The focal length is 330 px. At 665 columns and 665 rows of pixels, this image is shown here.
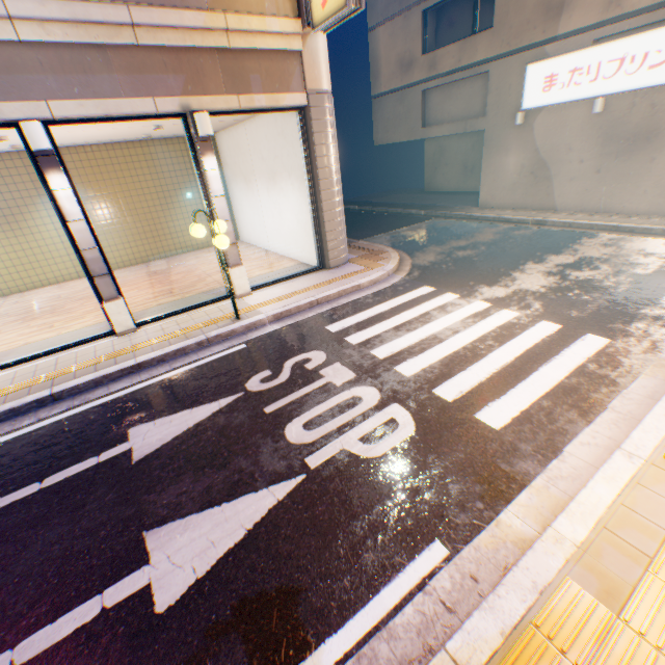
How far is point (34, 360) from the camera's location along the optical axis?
7.10m

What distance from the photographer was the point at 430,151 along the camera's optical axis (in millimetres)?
22500

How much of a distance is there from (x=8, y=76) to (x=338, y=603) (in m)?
8.85

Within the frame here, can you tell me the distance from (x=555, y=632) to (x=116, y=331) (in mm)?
8603

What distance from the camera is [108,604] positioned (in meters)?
2.98

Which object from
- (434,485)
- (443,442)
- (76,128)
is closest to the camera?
(434,485)

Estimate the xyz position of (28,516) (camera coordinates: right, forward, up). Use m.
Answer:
(-3.56, 3.89, -2.16)

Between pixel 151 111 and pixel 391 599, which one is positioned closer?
pixel 391 599

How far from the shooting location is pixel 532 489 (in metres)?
3.44

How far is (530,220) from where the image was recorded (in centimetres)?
1294

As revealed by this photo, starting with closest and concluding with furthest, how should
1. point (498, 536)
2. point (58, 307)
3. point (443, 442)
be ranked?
point (498, 536) → point (443, 442) → point (58, 307)

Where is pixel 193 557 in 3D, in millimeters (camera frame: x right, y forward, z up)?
(-1357, 3254, -2201)

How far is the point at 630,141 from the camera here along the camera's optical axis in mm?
11070

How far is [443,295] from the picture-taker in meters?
8.05

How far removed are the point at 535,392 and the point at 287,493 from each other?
3660 mm

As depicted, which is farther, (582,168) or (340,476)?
(582,168)

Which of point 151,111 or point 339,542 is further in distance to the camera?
point 151,111

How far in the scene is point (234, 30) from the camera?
267 inches

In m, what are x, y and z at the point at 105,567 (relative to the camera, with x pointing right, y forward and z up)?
(-2.23, 3.27, -2.31)

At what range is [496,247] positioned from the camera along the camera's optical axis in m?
10.9

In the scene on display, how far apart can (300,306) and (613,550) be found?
262 inches

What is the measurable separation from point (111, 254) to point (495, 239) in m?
14.6

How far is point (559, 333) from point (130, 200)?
48.6 feet
